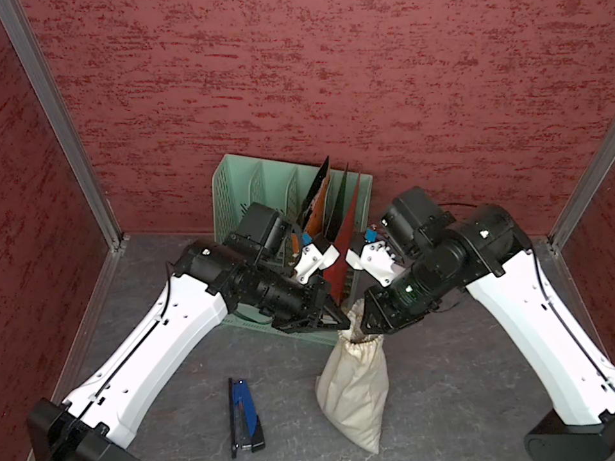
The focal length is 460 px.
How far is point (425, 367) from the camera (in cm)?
99.5
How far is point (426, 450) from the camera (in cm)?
88.2
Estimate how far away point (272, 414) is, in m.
0.93
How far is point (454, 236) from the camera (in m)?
0.48
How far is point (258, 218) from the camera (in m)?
0.59
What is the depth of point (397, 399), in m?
0.95
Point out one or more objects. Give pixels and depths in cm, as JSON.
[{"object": "black folder", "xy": [307, 208], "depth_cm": 85.1}, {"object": "orange folder", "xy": [318, 206], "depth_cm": 86.2}, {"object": "blue black stapler", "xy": [246, 433], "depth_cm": 87.2}]
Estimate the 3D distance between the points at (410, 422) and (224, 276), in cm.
57.1
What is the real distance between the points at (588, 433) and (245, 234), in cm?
43.2
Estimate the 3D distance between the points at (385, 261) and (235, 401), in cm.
45.4
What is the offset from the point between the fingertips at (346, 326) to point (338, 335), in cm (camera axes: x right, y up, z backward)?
-1.3, -1.1, 1.8
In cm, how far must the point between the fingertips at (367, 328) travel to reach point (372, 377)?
10.4
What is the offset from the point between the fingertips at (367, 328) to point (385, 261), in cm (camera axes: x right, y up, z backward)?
1.7, 9.9, 6.3
